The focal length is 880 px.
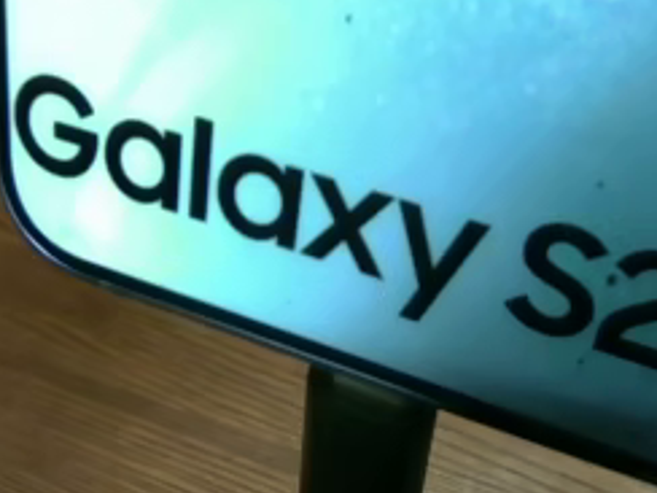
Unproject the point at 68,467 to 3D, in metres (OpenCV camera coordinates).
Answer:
(-0.115, 0.098, 0.392)

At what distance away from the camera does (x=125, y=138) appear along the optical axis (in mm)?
65

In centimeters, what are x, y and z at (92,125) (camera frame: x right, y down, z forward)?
(-1.7, -0.9, 6.5)

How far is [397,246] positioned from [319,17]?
0.053 ft

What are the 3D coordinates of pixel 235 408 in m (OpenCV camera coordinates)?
(-0.039, 0.070, 0.377)

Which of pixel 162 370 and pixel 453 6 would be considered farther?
pixel 162 370

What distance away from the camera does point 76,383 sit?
0.40 meters

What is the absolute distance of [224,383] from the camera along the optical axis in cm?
38.1

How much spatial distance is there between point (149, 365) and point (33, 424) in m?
0.06

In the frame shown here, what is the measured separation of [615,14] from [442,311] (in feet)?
0.07

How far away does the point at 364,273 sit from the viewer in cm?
6.2

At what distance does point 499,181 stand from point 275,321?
0.068 ft

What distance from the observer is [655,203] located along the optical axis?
0.175ft

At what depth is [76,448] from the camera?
15.49 inches

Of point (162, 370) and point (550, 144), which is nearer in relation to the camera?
point (550, 144)

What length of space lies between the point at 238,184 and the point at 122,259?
0.042 feet

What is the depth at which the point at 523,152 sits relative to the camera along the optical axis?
0.06 m

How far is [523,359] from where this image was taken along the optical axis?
0.06 m

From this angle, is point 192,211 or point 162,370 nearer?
point 192,211

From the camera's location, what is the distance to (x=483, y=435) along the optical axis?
34.3 cm

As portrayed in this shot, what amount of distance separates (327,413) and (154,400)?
1.065 feet
